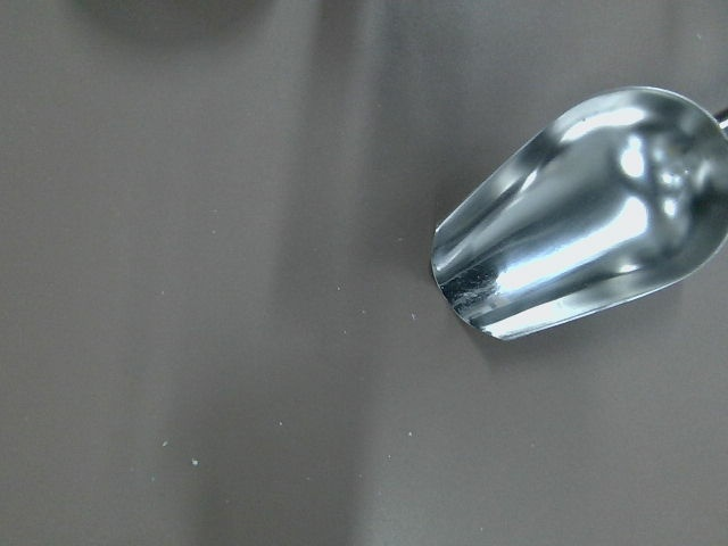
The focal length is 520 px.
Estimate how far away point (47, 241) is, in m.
0.300
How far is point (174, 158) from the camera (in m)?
0.301
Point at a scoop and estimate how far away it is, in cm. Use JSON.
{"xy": [580, 209], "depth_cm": 27.2}
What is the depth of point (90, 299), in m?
0.297
